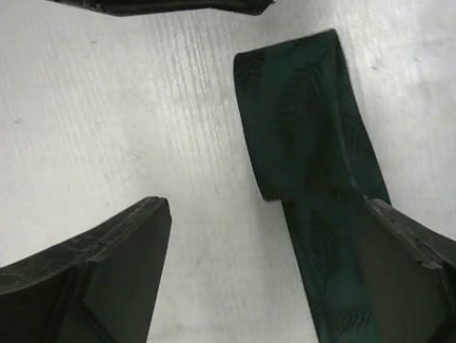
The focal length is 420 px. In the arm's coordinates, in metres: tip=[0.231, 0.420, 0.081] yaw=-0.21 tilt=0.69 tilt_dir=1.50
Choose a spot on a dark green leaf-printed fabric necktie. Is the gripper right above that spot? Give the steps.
Dark green leaf-printed fabric necktie: at (310, 149)
Spot straight below the gripper: (270, 160)
Error right in the image ≈ 0.020 m
Error up in the image ≈ 0.006 m
Image right, in the arm's axes = (cos(yaw), sin(yaw)) = (cos(-0.21), sin(-0.21)) = (0.978, -0.208)
Image up, in the arm's axes = (-sin(yaw), cos(yaw)) = (0.208, 0.978)
Move = error right · image right + error up · image up = 0.020 · (0.978, -0.208) + 0.006 · (0.208, 0.978) = (0.021, 0.002) m
Target = tip + move = (0.231, 0.420) + (0.021, 0.002) = (0.252, 0.422) m
Distance to move = √(0.021² + 0.002²) = 0.021 m
Lined up (within 0.02 m)? 0.021 ≥ 0.02, so no
